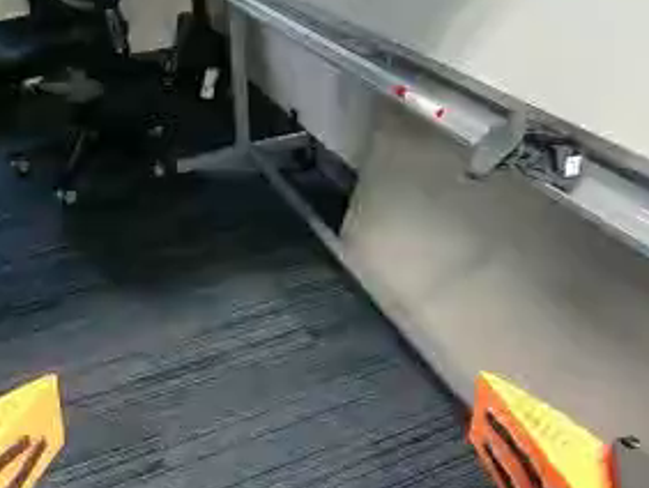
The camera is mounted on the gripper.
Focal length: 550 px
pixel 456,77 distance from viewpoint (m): 0.9
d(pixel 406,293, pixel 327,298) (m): 0.2
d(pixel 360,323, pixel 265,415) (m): 0.4
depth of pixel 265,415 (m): 1.2
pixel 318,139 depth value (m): 2.1
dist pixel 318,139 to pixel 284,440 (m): 1.3
